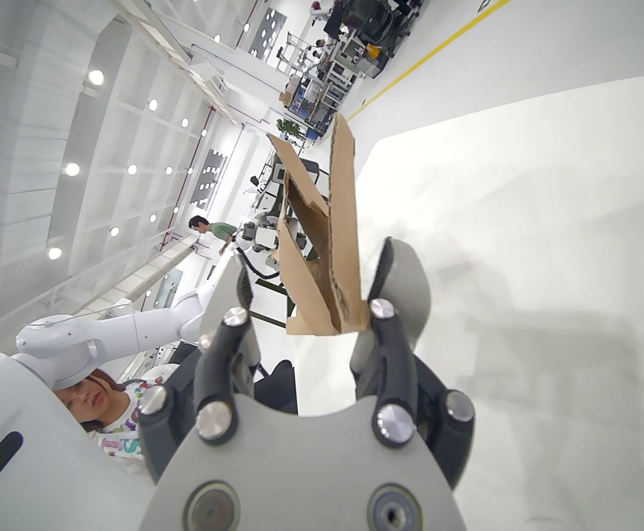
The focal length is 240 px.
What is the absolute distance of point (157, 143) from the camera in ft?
16.24

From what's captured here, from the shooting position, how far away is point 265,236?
1.028 feet

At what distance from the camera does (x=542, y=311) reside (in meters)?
0.16

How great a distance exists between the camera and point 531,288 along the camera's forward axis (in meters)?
0.17

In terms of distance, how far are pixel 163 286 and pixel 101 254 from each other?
138.7cm

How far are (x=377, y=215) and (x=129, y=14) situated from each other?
472.1cm

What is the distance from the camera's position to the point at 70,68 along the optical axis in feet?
9.63

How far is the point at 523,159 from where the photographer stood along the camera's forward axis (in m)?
0.22

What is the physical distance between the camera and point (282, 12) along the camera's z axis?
4.90 meters

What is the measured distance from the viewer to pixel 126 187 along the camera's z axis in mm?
4653

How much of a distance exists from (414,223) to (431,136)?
0.16m

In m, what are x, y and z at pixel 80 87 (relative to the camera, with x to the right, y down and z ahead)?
(-3.561, -2.449, 3.201)

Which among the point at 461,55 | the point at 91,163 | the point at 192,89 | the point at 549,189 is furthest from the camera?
the point at 192,89

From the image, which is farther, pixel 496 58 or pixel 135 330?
pixel 496 58

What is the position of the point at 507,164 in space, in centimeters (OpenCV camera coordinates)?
(19.5, -9.0, 23.5)

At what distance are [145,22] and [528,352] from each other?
488.8cm

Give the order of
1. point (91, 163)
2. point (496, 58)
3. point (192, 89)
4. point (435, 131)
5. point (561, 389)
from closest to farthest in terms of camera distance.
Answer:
point (561, 389), point (435, 131), point (496, 58), point (91, 163), point (192, 89)

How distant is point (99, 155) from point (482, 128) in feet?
18.27

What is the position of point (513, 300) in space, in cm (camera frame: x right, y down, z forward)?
(15.9, 4.1, 18.5)

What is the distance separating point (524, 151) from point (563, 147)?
37 mm

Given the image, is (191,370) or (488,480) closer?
(191,370)

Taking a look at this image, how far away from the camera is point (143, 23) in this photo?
9.669 ft

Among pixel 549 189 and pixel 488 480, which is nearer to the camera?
pixel 488 480
